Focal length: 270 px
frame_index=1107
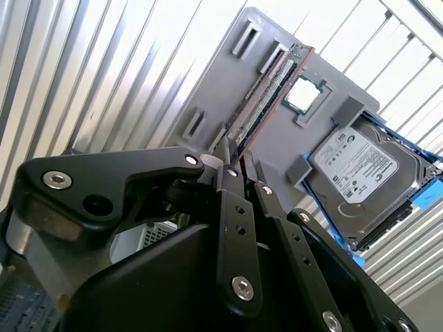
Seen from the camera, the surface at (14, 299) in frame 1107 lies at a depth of 49.9 cm.
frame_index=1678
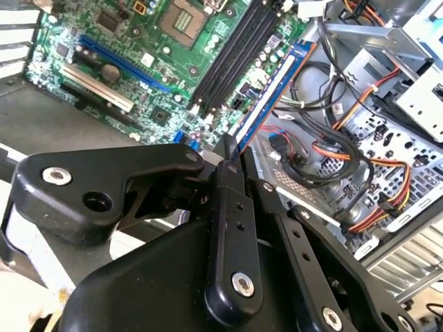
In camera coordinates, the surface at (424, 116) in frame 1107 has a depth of 35.8 cm.
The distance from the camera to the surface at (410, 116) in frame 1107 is 35.7 cm.
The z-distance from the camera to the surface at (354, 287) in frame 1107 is 8.8 cm.
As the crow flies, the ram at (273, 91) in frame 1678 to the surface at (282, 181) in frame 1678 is 14.5 cm.
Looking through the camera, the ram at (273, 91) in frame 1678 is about 15.0 cm away.
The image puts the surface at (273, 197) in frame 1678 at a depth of 12.1 cm.
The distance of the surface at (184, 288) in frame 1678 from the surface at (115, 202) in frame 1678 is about 2.8 cm.
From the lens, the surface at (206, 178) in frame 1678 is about 11.2 cm away.
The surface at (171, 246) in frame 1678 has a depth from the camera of 7.3 cm.
